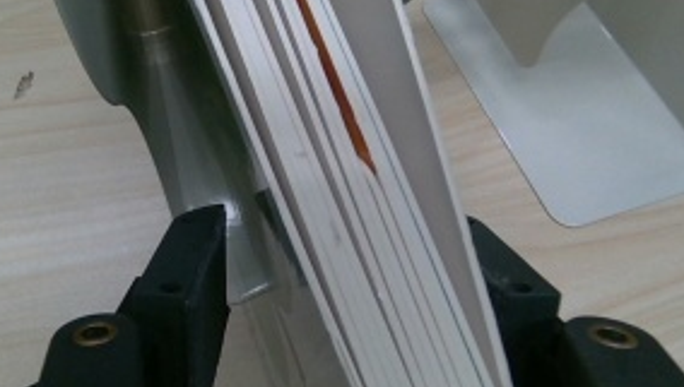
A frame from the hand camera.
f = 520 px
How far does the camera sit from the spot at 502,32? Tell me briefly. The spot at 502,32 sits 24.7cm from the camera.
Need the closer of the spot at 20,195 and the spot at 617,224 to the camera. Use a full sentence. Of the two, the spot at 20,195 and the spot at 617,224, the one nearest the camera is the spot at 20,195.
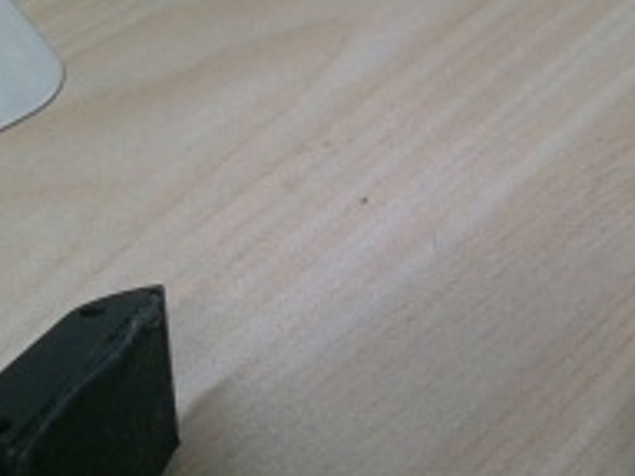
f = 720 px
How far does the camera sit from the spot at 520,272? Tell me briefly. The spot at 520,272 sits 11.2cm from the camera.
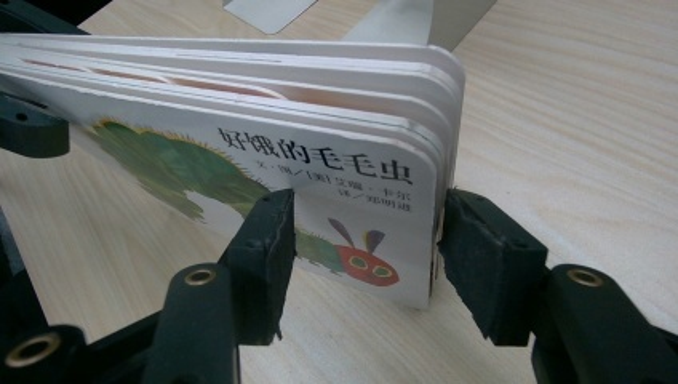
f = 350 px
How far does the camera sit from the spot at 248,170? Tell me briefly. The spot at 248,170 sits 9.9cm from the camera.
